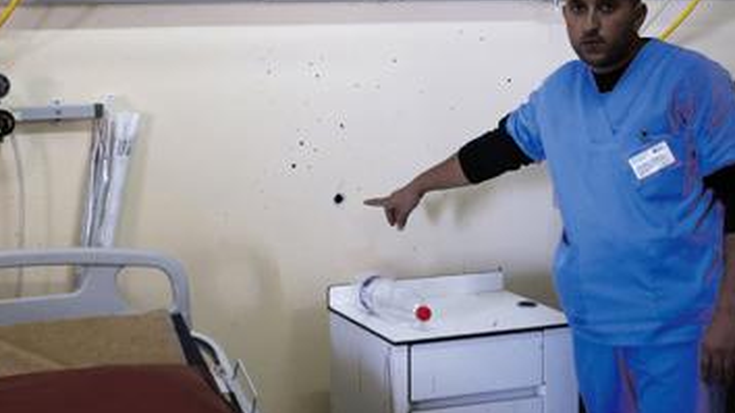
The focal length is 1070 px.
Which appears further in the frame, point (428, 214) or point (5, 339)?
point (428, 214)

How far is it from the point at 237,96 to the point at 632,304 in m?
1.03

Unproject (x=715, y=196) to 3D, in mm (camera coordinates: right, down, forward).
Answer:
(680, -20, 2130)

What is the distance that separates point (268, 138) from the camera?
2583 millimetres

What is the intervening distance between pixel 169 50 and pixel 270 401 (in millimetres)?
897

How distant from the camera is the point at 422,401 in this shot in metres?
2.26

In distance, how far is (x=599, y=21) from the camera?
211 centimetres

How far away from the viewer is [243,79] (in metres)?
2.55

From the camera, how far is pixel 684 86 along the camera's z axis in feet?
6.87

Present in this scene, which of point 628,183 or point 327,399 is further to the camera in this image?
point 327,399

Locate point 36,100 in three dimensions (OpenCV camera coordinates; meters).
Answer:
(-0.74, -0.24, 2.38)

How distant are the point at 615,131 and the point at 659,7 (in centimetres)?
90

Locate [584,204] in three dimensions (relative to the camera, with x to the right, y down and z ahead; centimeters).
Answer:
(44, 0, 221)

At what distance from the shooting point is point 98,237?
7.83 ft

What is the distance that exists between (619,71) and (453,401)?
30.2 inches

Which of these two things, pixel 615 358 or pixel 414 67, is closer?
pixel 615 358

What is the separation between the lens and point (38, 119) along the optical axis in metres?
2.35

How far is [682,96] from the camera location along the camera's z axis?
209 cm

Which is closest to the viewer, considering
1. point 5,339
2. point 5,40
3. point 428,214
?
point 5,339

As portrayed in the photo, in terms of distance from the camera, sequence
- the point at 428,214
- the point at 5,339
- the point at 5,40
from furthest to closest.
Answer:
the point at 428,214
the point at 5,40
the point at 5,339

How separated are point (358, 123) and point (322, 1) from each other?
1.02 feet

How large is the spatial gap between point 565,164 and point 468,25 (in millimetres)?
634

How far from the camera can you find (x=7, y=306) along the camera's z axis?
2152 mm
